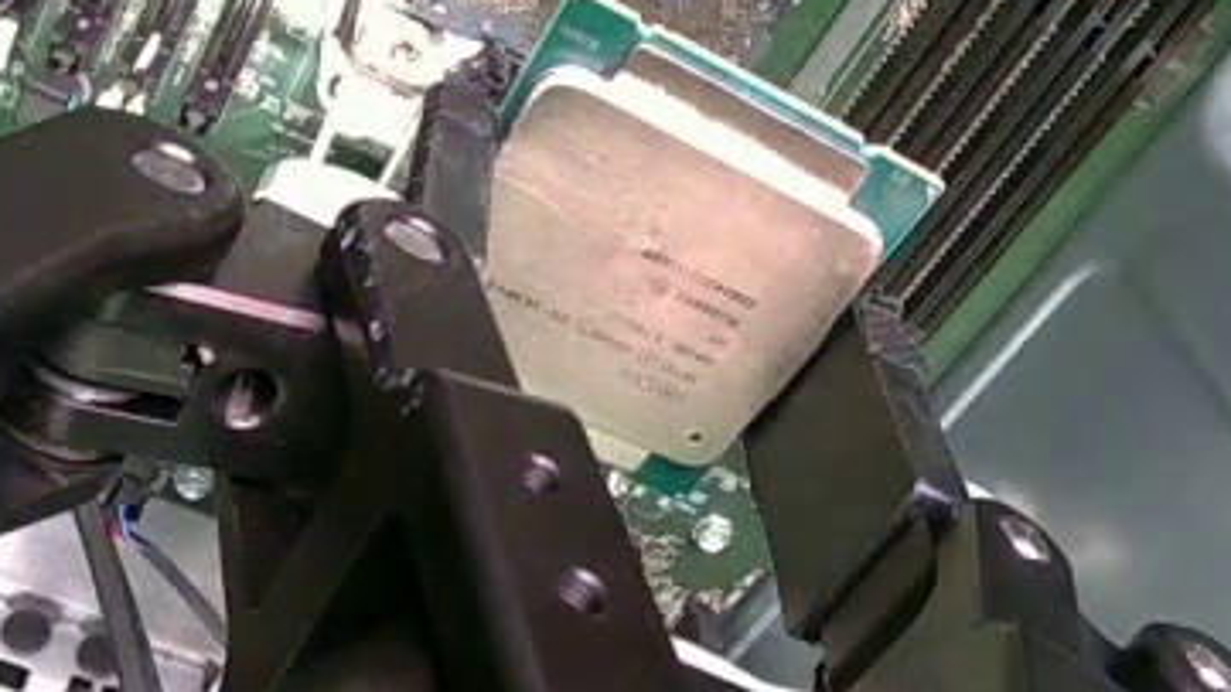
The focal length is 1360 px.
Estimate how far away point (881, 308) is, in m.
0.15
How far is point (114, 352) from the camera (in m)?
0.10
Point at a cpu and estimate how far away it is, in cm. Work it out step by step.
Location: (683, 253)
Edges: (495, 157), (823, 339)
Size in pixels = √((823 - 495)² + (339 - 157)²) = 375 px
Real size ≈ 4.3 cm
Distance from the camera = focal length × real size / size in pixels = 1360 × 4.3 / 375 = 15.6 cm
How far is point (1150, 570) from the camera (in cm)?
18.7
